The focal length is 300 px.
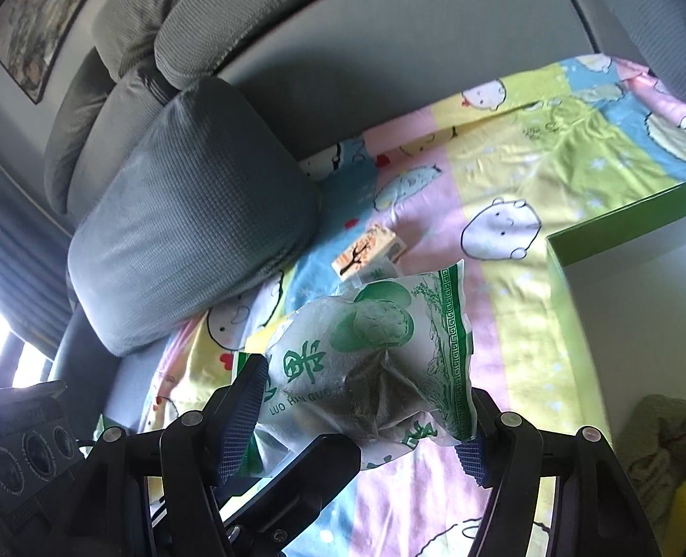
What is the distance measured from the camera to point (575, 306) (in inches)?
4.29

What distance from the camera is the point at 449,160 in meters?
0.377

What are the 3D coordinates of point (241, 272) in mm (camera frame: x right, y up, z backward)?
(-145, 9, -408)

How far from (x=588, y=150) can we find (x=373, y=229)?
0.278m

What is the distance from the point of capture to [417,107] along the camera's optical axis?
41.8 cm

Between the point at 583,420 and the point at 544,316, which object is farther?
the point at 544,316

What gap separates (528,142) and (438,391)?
356 mm

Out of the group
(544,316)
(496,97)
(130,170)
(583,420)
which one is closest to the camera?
(583,420)

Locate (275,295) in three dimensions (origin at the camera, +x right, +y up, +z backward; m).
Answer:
(-0.097, -0.024, -0.427)

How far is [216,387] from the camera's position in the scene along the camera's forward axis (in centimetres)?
36.6

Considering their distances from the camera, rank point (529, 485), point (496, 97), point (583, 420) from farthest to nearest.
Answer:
1. point (496, 97)
2. point (583, 420)
3. point (529, 485)

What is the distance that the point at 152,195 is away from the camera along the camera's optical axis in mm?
381

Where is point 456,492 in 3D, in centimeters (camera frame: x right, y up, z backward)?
(7.4, -14.1, -14.9)

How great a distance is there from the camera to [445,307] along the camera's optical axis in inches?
3.53

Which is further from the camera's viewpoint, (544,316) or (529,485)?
(544,316)

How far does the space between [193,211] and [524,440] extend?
0.423 meters

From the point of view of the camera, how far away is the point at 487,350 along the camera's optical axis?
7.81 inches

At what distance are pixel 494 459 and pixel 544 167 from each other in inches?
12.11

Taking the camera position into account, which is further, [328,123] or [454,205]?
[328,123]

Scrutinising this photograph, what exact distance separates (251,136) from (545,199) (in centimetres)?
38.4

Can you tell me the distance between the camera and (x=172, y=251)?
0.399 m

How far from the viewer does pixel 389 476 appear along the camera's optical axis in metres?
0.184

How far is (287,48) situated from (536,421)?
58.5 centimetres
